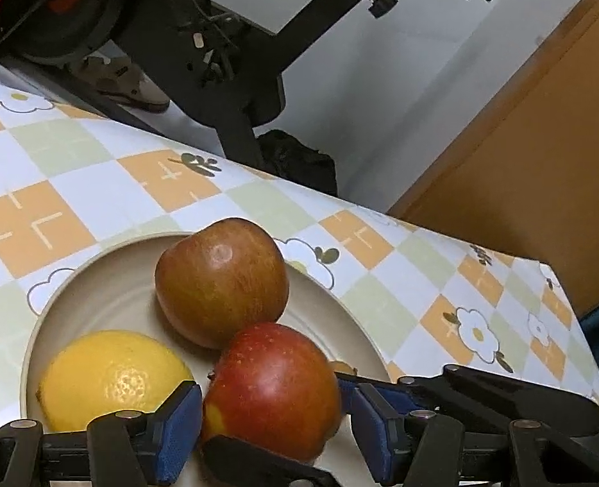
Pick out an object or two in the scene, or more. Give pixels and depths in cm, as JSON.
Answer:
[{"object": "beige plate", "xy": [73, 289], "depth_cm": 19.6}, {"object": "exercise bike", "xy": [182, 13], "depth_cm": 64.5}, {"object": "yellow lemon", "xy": [111, 378], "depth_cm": 14.8}]

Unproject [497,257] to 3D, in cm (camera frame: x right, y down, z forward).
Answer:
(22.7, 1.3, 51.6)

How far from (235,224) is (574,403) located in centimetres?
17.4

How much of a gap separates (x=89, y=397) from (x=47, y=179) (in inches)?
6.42

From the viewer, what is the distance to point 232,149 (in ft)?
3.215

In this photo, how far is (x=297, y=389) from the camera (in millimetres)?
160

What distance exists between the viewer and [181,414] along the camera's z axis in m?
0.122

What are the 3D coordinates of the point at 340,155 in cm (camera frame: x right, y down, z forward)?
(10.9, -23.0, 124.2)

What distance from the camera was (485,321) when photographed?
40.9 cm

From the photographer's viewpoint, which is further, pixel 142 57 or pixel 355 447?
pixel 142 57

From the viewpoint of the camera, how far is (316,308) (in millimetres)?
277

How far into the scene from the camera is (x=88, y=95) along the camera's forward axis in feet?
3.401

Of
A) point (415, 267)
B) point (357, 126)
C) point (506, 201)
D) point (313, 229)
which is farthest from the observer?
point (357, 126)

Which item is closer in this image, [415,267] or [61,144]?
[61,144]

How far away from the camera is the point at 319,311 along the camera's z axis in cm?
27.7

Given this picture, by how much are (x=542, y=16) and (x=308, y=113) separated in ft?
2.102

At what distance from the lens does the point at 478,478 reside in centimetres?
9.4

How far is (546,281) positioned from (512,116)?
0.210 meters
